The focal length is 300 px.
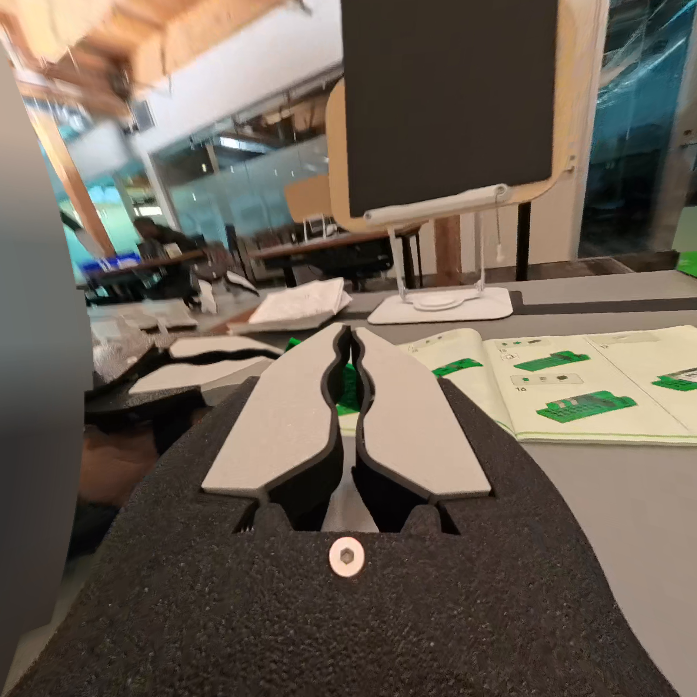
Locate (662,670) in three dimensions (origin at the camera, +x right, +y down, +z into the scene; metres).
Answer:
(0.113, 0.115, 0.105)

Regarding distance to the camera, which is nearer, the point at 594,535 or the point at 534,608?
the point at 534,608

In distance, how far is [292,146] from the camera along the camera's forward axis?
4.02 meters

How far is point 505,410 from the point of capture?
23.7cm

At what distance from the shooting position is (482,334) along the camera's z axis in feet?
1.28

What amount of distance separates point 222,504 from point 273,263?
226.5 cm

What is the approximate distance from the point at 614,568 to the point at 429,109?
0.53 m

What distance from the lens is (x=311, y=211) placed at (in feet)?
6.43

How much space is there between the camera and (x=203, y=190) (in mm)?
4768

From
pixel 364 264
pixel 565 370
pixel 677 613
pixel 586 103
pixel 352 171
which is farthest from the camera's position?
pixel 586 103

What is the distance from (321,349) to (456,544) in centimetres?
7.2

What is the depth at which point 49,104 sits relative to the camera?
12.099 ft

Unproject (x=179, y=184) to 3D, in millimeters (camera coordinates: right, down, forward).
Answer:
(-2717, -2641, 4834)

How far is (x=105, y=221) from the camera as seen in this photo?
177.24 inches

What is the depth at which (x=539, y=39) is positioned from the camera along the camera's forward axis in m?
0.37

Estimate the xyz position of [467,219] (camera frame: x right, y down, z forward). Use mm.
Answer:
(1368, -1473, 3407)

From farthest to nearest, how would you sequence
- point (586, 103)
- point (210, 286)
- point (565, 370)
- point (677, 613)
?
point (586, 103) → point (210, 286) → point (565, 370) → point (677, 613)

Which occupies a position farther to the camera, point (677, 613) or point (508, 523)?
point (677, 613)

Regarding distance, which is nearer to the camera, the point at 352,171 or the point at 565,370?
the point at 565,370

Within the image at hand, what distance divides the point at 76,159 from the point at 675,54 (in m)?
7.14

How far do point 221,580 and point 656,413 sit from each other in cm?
29.0

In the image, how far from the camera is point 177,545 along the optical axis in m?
0.05

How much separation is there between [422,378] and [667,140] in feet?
14.40
